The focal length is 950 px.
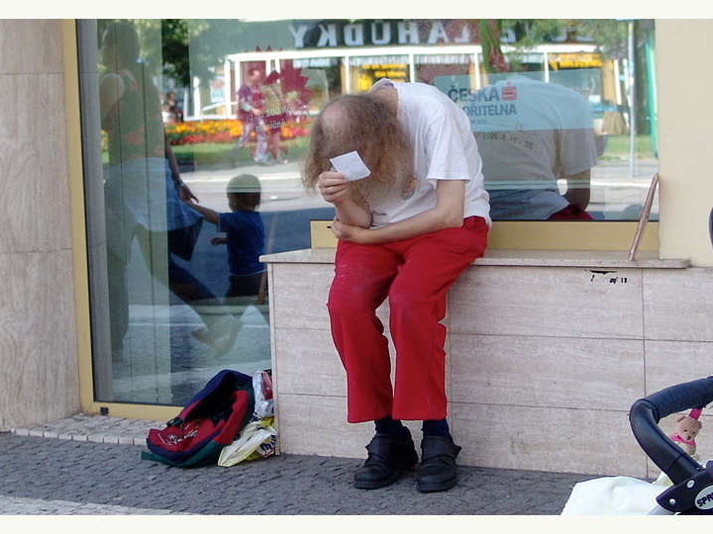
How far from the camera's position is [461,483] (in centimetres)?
381

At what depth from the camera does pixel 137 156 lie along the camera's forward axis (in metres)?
5.16

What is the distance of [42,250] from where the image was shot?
16.2 ft

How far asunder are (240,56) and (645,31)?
2.03m

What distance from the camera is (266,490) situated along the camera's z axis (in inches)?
152

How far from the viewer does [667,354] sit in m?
3.61

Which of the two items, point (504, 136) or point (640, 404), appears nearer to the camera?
point (640, 404)

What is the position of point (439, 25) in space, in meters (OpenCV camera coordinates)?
(0.40, -1.17, 4.63)

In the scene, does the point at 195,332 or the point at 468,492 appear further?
the point at 195,332

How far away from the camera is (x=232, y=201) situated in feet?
16.7

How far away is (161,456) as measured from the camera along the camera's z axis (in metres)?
4.23

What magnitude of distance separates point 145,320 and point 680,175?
2.99 meters

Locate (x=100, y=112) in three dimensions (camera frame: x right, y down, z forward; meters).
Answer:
(-1.37, -0.83, 5.14)

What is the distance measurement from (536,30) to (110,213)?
8.02ft

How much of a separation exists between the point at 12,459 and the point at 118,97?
1949 mm

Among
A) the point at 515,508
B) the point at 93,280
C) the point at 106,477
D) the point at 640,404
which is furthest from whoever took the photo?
the point at 93,280

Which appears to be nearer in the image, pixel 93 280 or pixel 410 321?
pixel 410 321

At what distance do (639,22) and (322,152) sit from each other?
1.62 metres

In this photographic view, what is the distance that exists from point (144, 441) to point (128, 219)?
4.16ft

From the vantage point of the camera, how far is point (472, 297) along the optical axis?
392 cm

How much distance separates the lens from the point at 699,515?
6.64 feet

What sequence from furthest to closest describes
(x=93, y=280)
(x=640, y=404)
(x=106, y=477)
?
(x=93, y=280)
(x=106, y=477)
(x=640, y=404)

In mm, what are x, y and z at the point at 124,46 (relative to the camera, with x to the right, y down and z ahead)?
(-1242, -1179, 5138)
